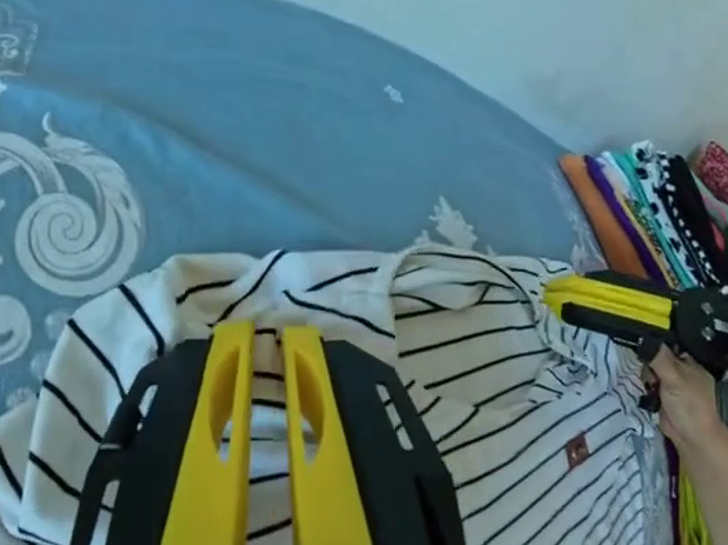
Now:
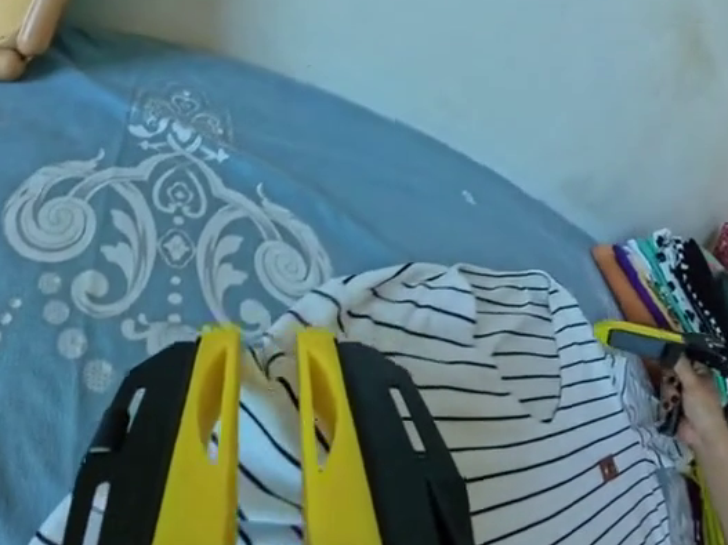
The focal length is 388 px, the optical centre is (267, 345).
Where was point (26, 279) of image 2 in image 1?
out of view
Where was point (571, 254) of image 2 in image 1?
[533, 164]
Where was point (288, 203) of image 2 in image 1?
[85, 133]
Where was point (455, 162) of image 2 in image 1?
[376, 51]
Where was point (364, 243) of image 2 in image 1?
[197, 171]
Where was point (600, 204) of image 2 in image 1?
[568, 108]
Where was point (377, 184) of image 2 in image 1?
[242, 83]
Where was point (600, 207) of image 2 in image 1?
[570, 111]
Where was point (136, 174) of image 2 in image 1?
out of view
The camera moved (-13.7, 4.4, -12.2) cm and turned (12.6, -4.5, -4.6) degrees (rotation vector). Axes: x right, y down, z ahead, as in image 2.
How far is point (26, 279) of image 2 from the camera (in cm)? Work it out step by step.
In image 1: out of view, so can't triangulate
Estimated depth ~ 27.7 cm
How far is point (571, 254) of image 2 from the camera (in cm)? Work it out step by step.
In image 1: (533, 164)
Lens distortion: too large to triangulate
Estimated depth ~ 75.9 cm
